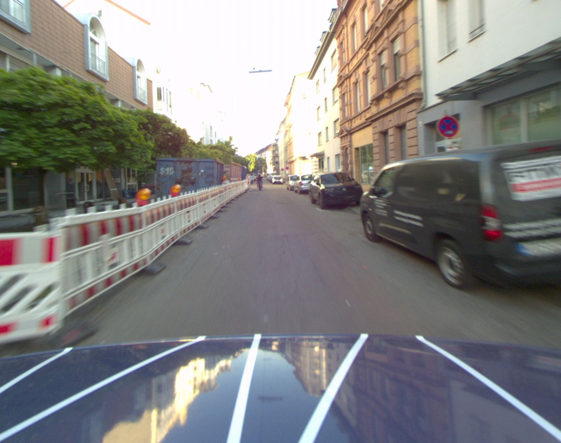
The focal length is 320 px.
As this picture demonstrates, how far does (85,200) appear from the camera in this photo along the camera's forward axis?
69.8 feet

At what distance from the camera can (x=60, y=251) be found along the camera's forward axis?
3.16 metres

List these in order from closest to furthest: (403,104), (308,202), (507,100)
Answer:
(507,100)
(403,104)
(308,202)

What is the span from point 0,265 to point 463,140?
32.7ft

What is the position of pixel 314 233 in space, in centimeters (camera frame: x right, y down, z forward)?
(90, 29, 918)

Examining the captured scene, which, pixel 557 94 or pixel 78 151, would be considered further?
pixel 78 151

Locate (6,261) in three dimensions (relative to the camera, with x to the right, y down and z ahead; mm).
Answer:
(-2428, 348, 2689)

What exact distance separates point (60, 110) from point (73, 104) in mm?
358

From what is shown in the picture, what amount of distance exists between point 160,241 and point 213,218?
5.52 metres

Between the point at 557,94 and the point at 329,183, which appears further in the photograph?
the point at 329,183

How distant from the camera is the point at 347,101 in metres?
20.9

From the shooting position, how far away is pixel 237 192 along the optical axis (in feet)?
74.8

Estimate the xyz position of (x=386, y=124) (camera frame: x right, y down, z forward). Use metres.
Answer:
(4.79, -4.51, 14.33)

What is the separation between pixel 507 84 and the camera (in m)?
6.93

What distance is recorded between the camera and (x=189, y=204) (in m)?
8.51

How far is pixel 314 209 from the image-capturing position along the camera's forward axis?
15154 mm

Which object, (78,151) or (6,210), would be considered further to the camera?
(6,210)

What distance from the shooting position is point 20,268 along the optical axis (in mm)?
2743

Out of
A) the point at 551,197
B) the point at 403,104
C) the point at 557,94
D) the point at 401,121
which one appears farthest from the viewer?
the point at 401,121

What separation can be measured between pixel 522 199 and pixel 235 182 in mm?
20273

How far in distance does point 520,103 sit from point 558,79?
1107 millimetres

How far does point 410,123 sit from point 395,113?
4.34 feet

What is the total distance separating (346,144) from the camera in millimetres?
21608
